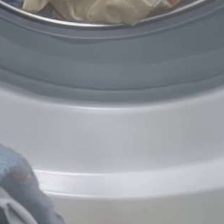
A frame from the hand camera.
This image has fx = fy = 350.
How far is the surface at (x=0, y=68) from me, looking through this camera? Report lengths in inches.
8.2 inches
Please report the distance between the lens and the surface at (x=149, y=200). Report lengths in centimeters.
29.1 centimeters
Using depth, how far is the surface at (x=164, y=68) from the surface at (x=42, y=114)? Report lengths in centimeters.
7.8 centimeters
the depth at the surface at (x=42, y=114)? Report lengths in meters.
0.237 meters
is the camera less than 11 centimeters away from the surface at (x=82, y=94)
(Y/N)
N
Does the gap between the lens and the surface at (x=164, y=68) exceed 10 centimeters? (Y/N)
Y
